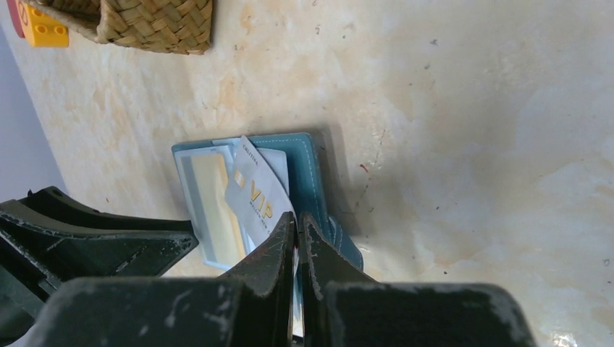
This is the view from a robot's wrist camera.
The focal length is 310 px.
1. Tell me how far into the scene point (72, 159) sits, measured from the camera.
Approximately 49 centimetres
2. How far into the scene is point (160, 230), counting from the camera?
Approximately 26 centimetres
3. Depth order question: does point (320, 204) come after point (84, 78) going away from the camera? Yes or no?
No
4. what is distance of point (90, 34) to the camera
Approximately 16 centimetres
